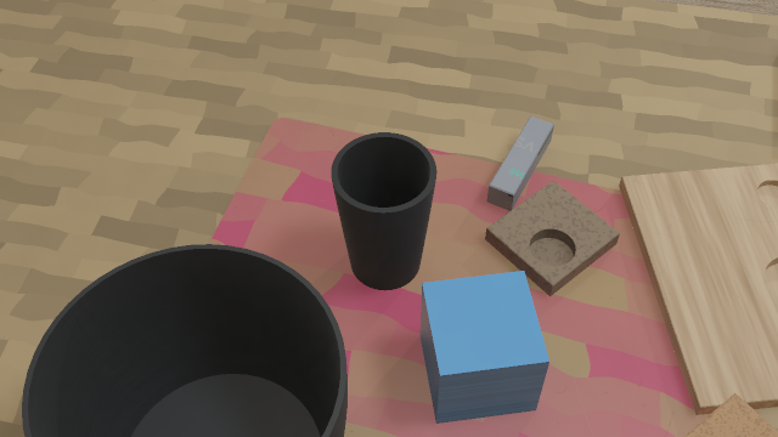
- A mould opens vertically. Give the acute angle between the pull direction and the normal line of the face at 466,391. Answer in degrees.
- 90°
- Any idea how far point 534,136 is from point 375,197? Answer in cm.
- 12.8 cm
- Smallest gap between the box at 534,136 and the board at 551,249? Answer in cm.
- 0.5 cm
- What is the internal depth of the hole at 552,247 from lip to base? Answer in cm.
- 1.0 cm
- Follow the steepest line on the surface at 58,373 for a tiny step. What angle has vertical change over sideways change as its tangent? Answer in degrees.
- 87°
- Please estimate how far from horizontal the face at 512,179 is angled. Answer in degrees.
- 1°
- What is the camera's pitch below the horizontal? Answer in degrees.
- 52°
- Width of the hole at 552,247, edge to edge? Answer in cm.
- 2.9 cm
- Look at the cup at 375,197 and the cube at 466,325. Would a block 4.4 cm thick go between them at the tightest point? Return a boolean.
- false
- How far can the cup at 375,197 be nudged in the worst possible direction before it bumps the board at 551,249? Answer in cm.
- 4.3 cm
